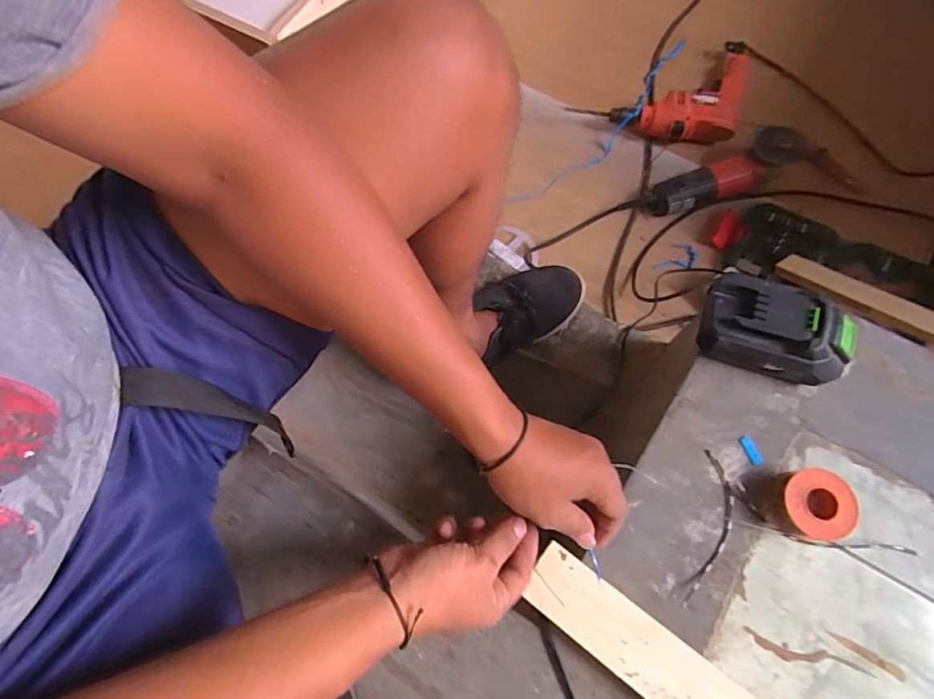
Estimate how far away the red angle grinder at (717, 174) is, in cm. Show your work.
Edge pixels: (650, 214), (803, 134)
Physical size ≈ 30.8 cm
Size in pixels = sqrt((803 - 650)^2 + (214 - 134)^2) = 173 px
Focal length ≈ 530 px
Distance from the camera = focal length * physical size / size in pixels = 530 * 30.8 / 173 = 94.4 cm
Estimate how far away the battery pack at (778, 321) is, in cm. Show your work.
Edge pixels: (702, 306), (856, 353)
Physical size ≈ 14.7 cm
Size in pixels = sqrt((856 - 702)^2 + (353 - 306)^2) = 161 px
Distance from the camera = focal length * physical size / size in pixels = 530 * 14.7 / 161 = 48.4 cm
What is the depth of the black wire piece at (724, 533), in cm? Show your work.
Edge pixels: (711, 452), (685, 605)
Physical size ≈ 13.1 cm
Size in pixels = sqrt((711 - 685)^2 + (605 - 452)^2) = 155 px
Distance from the camera = focal length * physical size / size in pixels = 530 * 13.1 / 155 = 44.8 cm
